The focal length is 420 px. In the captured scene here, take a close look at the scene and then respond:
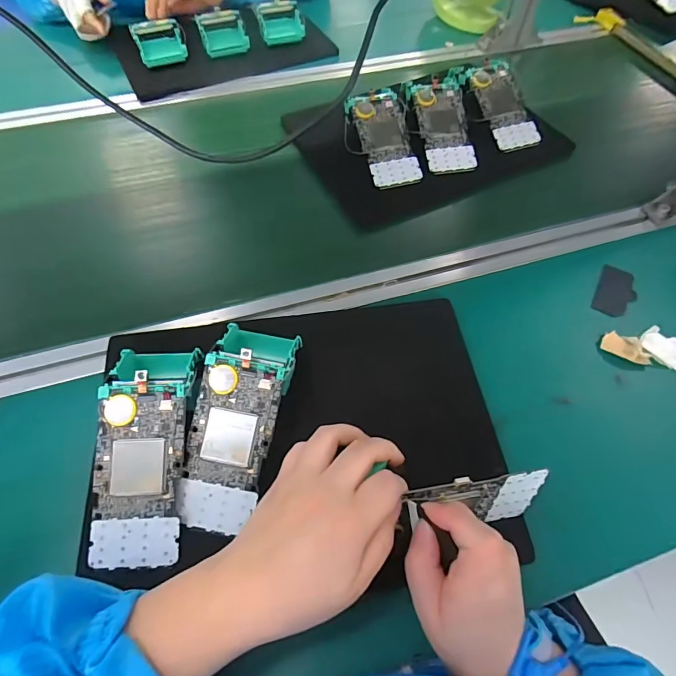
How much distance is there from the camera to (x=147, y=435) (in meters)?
0.329

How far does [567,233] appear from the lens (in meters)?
0.522

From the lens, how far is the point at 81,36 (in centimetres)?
67.6

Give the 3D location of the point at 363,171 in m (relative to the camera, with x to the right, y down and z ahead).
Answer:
(0.033, -0.216, 0.539)

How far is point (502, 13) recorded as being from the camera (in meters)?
0.683

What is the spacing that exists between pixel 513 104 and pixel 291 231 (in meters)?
0.530

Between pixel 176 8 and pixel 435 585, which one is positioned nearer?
pixel 435 585

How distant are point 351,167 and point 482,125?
0.188m

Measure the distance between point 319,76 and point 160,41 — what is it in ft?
0.829

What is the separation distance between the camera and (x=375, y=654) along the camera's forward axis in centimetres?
30.4

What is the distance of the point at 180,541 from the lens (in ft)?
1.036

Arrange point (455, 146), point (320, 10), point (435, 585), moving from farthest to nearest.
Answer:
point (320, 10)
point (455, 146)
point (435, 585)

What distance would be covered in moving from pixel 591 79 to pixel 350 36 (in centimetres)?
47.9

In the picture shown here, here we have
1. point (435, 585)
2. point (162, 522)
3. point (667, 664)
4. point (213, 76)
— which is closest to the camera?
point (435, 585)

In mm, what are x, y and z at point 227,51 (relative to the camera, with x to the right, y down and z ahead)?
(-179, -465, 675)

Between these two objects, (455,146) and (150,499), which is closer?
(150,499)

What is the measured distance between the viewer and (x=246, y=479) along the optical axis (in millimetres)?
331

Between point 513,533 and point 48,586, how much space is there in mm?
325

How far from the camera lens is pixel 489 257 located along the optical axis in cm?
49.4

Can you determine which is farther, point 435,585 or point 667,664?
point 667,664

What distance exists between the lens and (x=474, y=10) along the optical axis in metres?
0.730

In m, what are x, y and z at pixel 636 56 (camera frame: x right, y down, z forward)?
(0.514, -0.485, 0.716)

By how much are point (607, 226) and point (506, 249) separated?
139 mm
